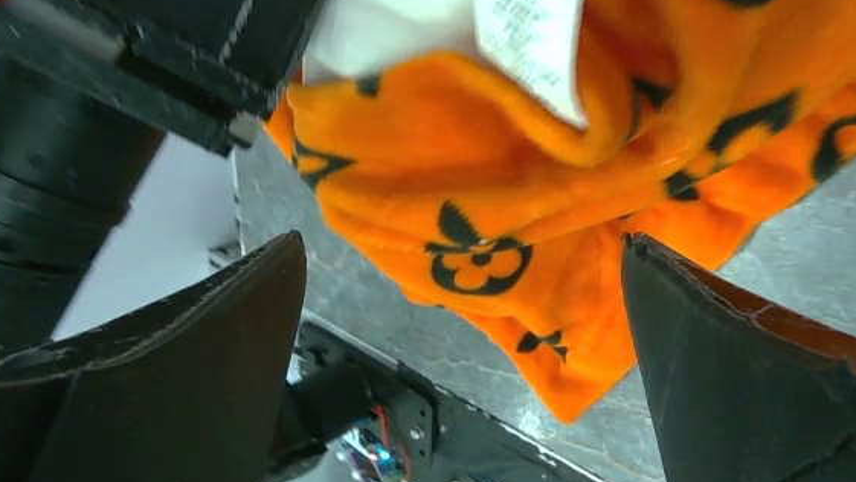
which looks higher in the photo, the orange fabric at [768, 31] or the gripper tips the orange fabric at [768, 31]
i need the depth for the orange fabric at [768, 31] approx. 18.2 centimetres
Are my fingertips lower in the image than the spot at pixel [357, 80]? yes
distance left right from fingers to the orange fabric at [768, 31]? 9.4 centimetres right
